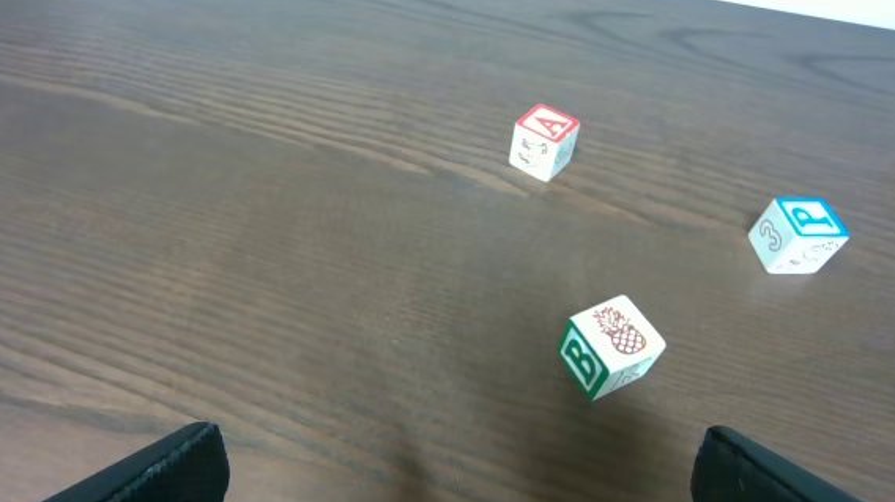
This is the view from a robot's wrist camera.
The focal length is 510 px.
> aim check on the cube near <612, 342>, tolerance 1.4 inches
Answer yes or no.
no
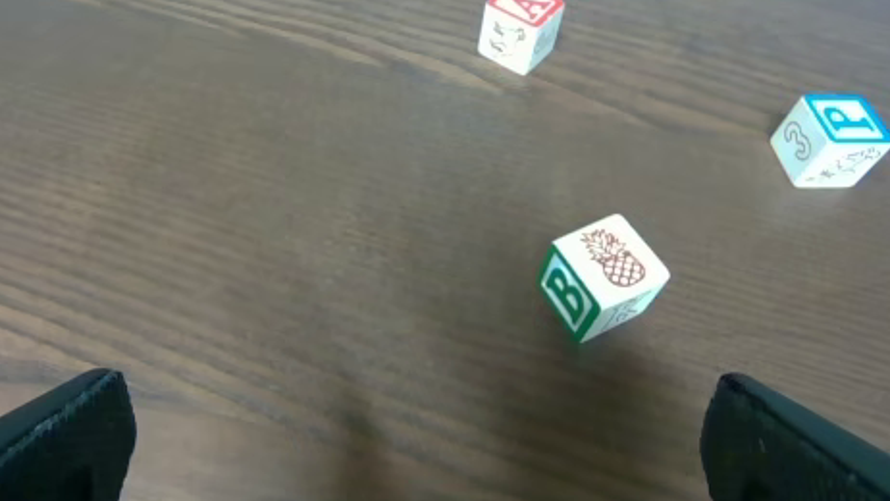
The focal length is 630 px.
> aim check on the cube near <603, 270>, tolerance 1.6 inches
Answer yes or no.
no
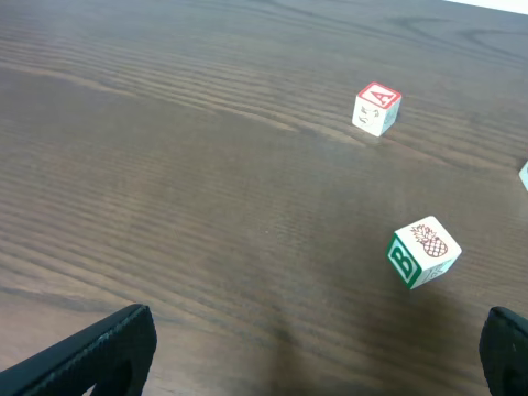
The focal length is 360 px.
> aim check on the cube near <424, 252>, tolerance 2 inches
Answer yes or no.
no
